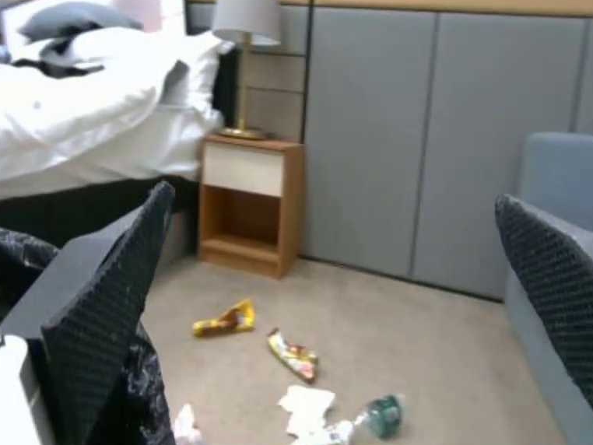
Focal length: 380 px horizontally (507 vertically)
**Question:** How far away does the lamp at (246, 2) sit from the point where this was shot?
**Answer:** 148 cm

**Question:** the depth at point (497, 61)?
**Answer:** 146 cm

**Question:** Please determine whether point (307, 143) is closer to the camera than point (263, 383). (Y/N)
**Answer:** N

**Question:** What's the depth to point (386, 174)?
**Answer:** 164 cm

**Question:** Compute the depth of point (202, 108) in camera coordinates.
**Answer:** 160 cm

